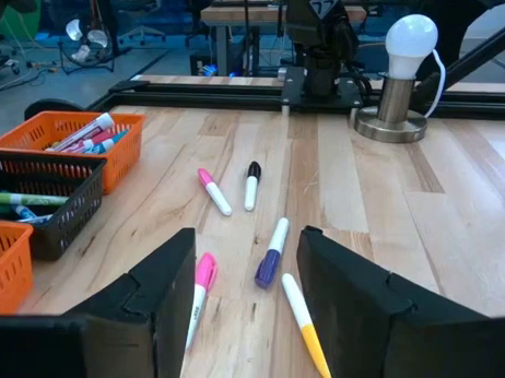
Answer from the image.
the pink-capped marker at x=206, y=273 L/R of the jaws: left
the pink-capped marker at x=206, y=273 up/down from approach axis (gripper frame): down: 0.107 m
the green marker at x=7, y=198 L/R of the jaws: left
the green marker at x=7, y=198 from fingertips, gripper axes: left: 0.220 m, then down: 0.077 m, then forward: 0.228 m
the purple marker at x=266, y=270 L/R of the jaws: right
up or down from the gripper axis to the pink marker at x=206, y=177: down
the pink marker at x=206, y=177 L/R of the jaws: left
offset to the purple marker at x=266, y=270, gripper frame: right: 0.029 m, then down: 0.105 m, then forward: 0.146 m
